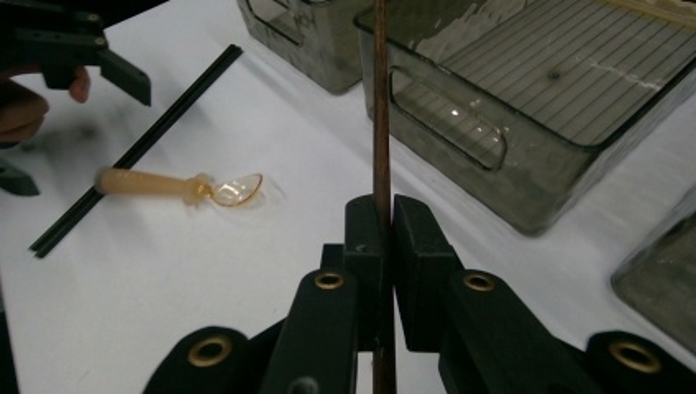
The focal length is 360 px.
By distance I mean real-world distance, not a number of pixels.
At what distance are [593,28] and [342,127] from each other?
229mm

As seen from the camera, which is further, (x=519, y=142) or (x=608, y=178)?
(x=608, y=178)

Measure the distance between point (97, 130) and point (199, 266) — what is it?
0.607 ft

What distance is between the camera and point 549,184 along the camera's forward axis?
0.544ft

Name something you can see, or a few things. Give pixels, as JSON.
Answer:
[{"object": "chopstick", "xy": [380, 123]}]

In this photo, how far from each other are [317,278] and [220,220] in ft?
0.612

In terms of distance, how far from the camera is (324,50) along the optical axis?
10.16 inches

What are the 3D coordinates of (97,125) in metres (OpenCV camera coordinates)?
(-0.221, -0.063, 0.313)

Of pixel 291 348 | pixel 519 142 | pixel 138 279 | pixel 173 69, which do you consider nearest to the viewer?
pixel 291 348

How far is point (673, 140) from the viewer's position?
0.225m

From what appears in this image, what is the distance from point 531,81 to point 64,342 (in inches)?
13.98

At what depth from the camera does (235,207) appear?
242 millimetres

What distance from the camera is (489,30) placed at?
1.027ft

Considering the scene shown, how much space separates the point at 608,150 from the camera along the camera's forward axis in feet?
0.483

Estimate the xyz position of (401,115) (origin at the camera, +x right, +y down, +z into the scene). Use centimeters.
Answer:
(3.5, -5.3, 23.1)

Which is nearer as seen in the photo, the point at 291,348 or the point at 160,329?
the point at 291,348

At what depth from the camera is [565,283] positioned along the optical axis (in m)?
0.185

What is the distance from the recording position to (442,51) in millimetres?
291
